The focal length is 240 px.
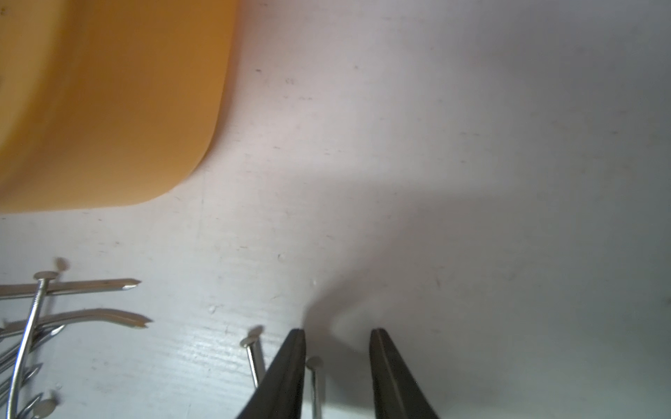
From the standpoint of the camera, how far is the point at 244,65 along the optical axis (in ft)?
0.328

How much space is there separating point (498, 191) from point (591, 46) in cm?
6.3

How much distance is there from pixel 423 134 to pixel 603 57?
0.074 meters

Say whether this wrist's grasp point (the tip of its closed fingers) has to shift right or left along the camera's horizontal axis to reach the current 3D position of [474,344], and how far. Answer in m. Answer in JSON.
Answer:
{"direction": "right", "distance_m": 0.054}

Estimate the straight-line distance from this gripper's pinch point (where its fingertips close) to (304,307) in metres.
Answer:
0.018

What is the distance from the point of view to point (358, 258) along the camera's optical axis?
0.318ft

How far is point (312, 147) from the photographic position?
98mm

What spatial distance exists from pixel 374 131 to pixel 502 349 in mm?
96

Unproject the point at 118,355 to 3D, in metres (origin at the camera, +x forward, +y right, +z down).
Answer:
(0.104, -0.096, 0.061)

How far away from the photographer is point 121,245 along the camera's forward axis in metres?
0.104

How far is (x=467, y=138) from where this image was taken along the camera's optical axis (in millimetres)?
94

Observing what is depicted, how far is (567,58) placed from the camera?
0.092 meters

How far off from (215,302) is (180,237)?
3.0cm

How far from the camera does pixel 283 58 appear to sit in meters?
0.099

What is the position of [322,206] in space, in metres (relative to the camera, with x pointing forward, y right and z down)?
(0.098, -0.006, 0.000)

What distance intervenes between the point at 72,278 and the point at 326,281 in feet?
0.377

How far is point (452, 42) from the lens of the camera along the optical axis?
0.311 feet

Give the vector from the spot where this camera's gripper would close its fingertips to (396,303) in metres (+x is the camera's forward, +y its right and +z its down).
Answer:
(0.001, 0.024, -0.014)

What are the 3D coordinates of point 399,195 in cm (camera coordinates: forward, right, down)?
(9.6, 2.6, -0.4)

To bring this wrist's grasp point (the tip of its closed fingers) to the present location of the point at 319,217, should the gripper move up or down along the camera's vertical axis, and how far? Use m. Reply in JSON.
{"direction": "up", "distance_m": 0.047}

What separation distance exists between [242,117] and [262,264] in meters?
0.059

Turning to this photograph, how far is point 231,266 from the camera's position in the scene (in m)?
0.101
